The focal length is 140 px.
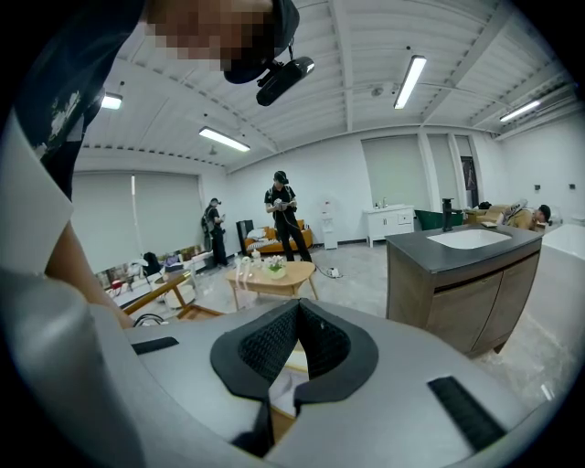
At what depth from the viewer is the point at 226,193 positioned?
3862mm

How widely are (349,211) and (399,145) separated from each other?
2.08 meters

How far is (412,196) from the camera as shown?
106.52 inches

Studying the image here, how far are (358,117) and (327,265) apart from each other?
3.13 m

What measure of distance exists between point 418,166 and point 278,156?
3.55 meters

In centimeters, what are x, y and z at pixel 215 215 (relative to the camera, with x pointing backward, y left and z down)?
(-292.9, 199.0, -42.0)

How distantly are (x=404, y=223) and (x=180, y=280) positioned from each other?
3301mm

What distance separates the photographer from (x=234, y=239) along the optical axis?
406.2 centimetres

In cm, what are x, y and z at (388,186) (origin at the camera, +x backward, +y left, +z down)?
(-282.8, -207.2, -110.5)

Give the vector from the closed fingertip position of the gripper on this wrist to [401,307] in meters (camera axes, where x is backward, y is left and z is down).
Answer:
(-0.405, -0.477, 0.293)

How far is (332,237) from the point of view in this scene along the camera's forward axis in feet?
10.16

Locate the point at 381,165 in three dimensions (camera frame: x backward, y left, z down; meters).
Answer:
(-2.786, -1.903, -1.579)

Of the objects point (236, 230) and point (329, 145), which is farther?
point (236, 230)

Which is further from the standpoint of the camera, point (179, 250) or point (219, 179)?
point (219, 179)

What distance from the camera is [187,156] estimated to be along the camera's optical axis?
2.58 m

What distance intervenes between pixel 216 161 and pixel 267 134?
5.764ft

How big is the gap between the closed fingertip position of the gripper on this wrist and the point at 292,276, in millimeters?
1065

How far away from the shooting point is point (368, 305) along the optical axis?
1.16 meters

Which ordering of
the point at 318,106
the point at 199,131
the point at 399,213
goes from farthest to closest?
the point at 399,213 → the point at 318,106 → the point at 199,131

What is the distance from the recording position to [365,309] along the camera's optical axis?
1.12 m

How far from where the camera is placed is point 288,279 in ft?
3.56

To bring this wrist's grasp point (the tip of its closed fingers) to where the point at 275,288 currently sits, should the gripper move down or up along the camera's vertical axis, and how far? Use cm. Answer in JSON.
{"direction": "down", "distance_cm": 39.4}

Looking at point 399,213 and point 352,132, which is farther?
point 352,132

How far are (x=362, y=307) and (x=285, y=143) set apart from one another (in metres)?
3.67

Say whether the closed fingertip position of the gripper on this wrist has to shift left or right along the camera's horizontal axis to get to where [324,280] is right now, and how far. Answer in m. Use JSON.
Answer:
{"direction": "right", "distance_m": 0.344}

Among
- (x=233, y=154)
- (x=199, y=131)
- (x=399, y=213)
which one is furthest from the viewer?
(x=233, y=154)

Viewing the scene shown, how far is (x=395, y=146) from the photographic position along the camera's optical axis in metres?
2.60
